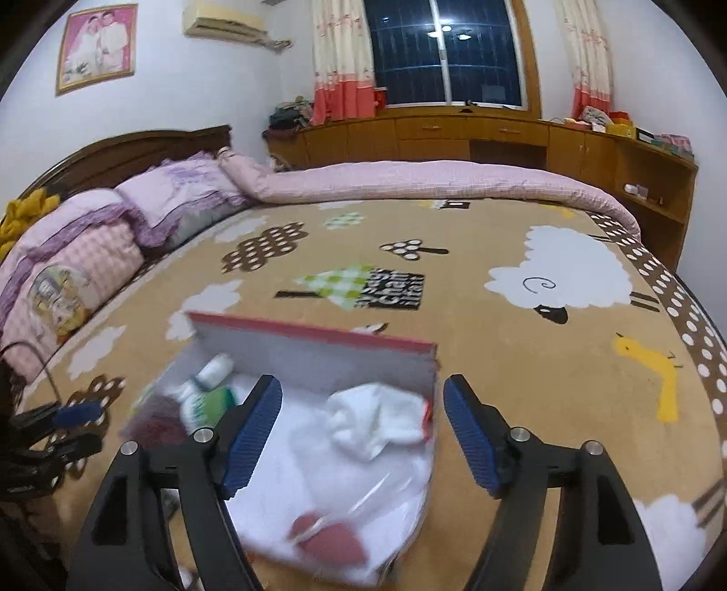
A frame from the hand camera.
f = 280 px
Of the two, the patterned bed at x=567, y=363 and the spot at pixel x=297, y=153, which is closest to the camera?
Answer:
The patterned bed at x=567, y=363
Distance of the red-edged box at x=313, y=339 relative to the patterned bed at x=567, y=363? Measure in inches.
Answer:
10.5 in
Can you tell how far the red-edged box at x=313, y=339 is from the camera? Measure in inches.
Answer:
8.9 in
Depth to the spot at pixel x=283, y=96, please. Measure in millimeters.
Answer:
2124 mm
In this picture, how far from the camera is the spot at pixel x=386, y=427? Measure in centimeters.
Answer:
19.4 cm
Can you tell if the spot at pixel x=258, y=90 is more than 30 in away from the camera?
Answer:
Yes
